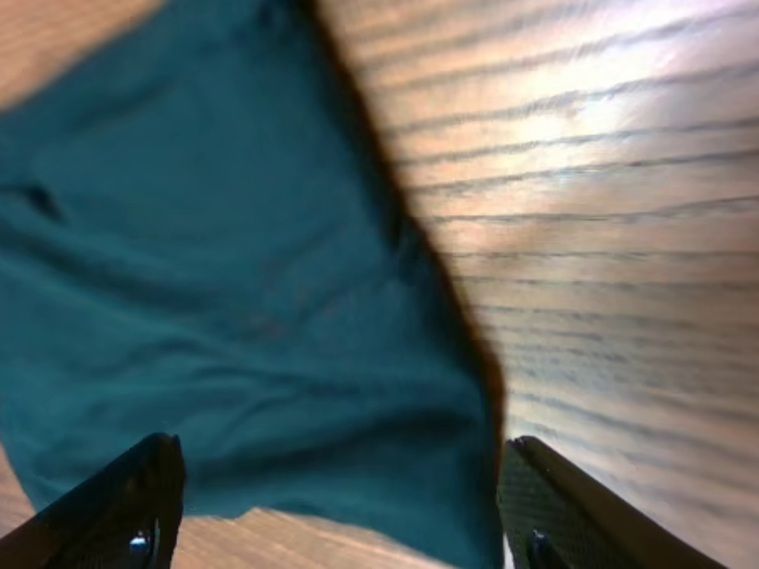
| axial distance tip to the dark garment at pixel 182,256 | 4.7 inches. |
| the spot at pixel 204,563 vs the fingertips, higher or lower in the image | Lower. |
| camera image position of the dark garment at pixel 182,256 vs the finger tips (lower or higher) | Higher. |
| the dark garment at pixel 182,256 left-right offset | Left by 2.4 inches. |
